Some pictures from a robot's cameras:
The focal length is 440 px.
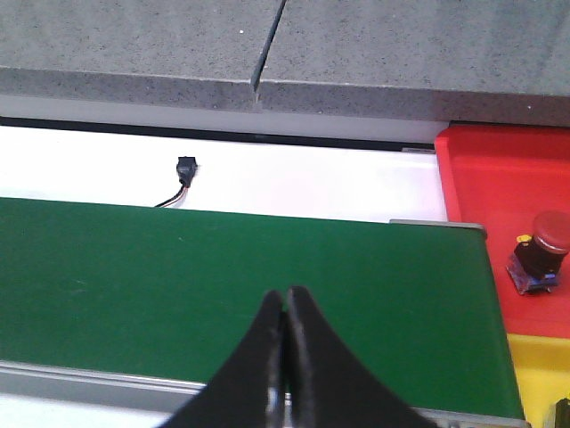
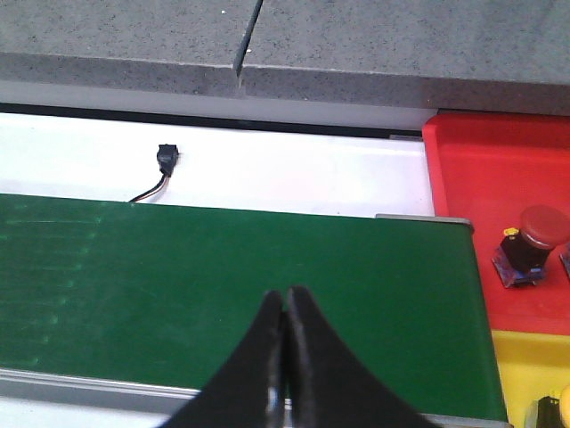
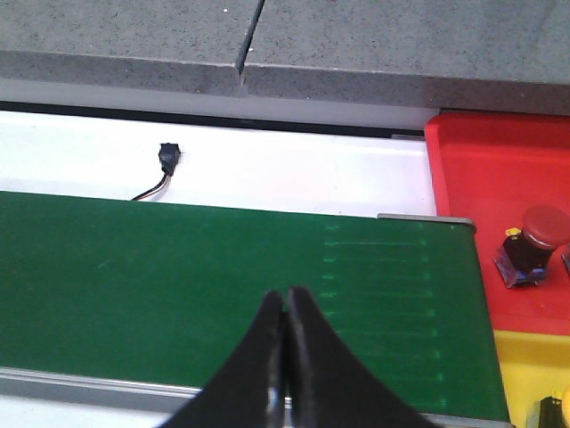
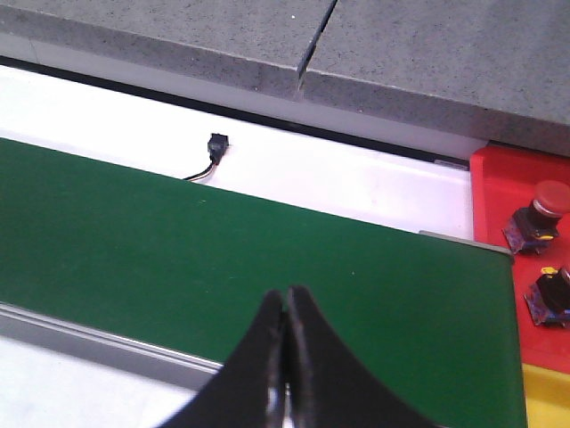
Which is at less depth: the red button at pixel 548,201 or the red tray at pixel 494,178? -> Closer: the red button
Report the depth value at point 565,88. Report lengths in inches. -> About 19.0 inches.
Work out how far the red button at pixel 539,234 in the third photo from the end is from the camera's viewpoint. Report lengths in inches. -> 13.5 inches or so.
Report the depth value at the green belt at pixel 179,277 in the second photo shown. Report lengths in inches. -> The camera is 13.1 inches from the green belt at pixel 179,277 in the second photo shown.
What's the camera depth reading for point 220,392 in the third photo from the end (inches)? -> About 2.8 inches from the camera.
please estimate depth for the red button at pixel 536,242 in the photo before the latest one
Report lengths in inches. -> About 13.6 inches.
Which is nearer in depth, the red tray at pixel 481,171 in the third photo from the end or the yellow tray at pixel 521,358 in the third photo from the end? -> The yellow tray is in front.
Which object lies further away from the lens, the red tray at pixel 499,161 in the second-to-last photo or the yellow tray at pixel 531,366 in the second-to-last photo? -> The farther one is the red tray.
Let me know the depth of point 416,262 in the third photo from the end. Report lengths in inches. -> Its depth is about 13.3 inches.
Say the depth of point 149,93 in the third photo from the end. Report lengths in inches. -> Depth: 20.4 inches.
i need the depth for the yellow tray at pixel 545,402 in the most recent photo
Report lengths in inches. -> 13.9 inches or so.
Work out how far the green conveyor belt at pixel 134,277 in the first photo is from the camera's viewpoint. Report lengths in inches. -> That's 13.7 inches.
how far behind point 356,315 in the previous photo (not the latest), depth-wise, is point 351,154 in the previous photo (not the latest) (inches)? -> Something like 7.6 inches.
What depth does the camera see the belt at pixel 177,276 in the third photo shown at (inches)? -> Maybe 13.2 inches.
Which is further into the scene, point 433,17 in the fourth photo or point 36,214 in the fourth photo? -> Probably point 433,17 in the fourth photo.
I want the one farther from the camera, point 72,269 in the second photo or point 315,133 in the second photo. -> That would be point 315,133 in the second photo.
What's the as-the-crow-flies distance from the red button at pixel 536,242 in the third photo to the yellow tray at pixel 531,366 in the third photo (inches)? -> Roughly 3.9 inches.
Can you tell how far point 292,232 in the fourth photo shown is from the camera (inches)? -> Close to 14.3 inches.
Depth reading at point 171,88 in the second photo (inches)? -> Depth: 19.4 inches.
